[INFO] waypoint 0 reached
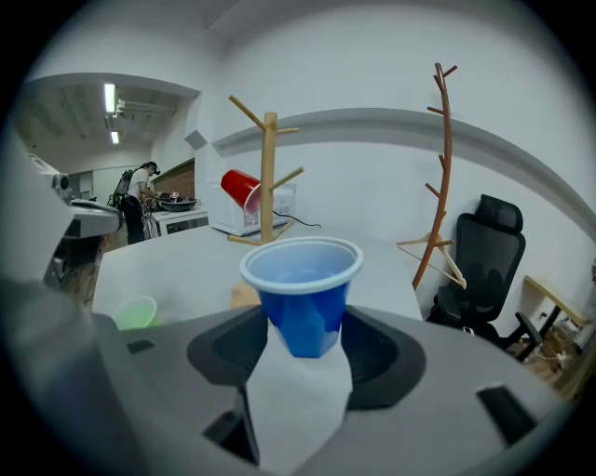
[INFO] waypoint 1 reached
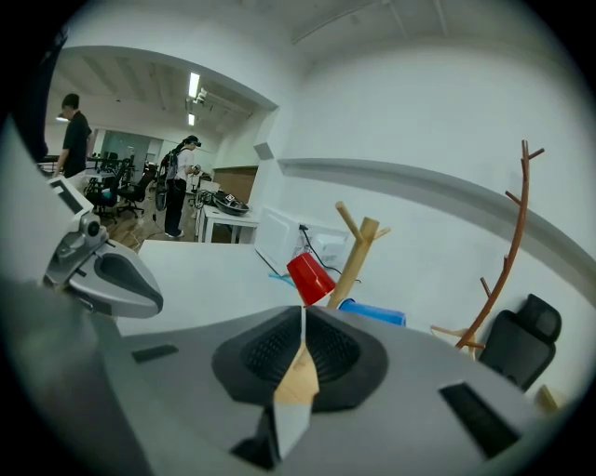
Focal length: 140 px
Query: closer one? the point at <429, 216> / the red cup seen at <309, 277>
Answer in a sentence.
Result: The red cup seen at <309, 277> is closer.
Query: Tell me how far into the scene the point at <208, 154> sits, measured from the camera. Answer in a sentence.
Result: It's roughly 4.316 meters from the lens.
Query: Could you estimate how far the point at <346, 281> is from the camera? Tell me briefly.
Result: 0.179 meters, roughly.
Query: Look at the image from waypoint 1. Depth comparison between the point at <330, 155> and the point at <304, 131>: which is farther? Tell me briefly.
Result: Farther: the point at <304, 131>
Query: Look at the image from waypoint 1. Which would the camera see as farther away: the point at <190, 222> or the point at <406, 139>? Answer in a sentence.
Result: That would be the point at <190, 222>.
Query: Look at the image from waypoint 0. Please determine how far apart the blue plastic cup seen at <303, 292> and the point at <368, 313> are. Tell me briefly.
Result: roughly 0.053 meters
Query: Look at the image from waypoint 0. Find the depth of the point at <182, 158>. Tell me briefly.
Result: 1.778 meters or so.
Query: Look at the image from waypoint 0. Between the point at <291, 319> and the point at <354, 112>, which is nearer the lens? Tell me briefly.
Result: The point at <291, 319>, by the look of it.
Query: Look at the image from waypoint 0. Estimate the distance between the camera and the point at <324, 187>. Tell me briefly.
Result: Roughly 0.951 meters from the viewpoint.
